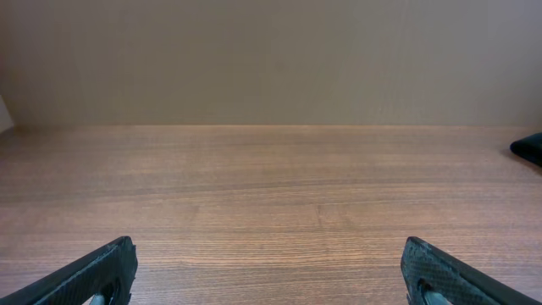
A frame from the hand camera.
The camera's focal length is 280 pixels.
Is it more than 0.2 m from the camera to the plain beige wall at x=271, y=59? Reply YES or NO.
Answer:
YES
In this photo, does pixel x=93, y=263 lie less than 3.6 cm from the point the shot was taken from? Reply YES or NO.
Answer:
NO
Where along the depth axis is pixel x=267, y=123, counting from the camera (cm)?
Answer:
62.5
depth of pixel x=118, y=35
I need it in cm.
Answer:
52.2
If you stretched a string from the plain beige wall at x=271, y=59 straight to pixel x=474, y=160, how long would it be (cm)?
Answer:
42.8
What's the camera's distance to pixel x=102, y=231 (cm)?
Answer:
33.4
